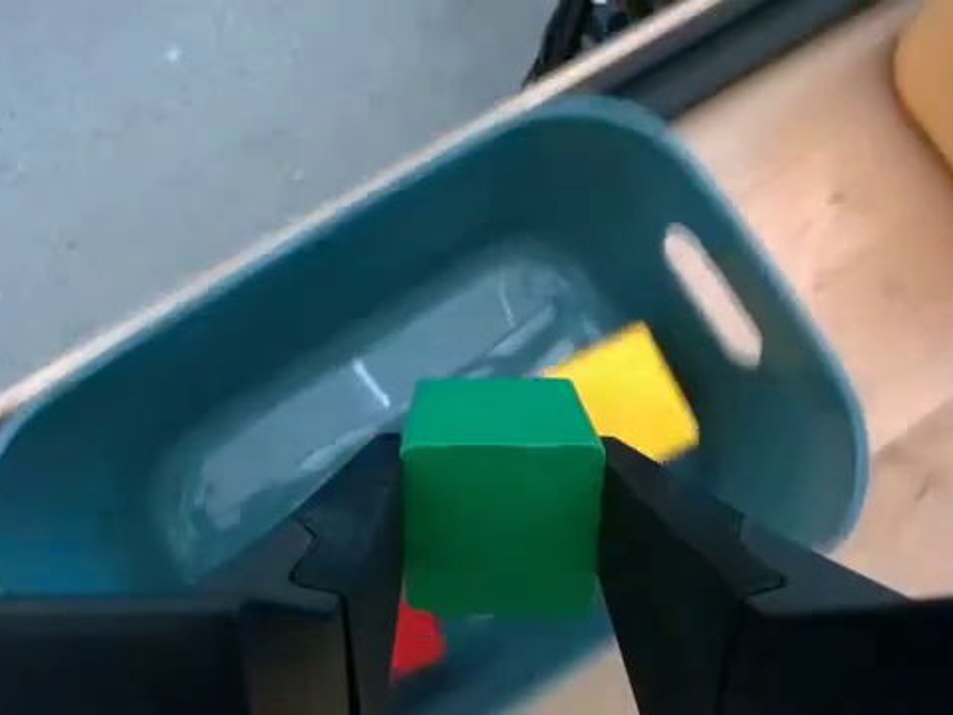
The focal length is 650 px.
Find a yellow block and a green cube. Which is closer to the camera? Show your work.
Yellow block: pixel (618, 374), depth: about 14.5 cm
Green cube: pixel (503, 457), depth: about 9.0 cm
Depths: 9.0 < 14.5
Answer: green cube
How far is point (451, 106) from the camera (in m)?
1.03
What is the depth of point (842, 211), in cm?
18.8
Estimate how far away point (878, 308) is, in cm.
18.5
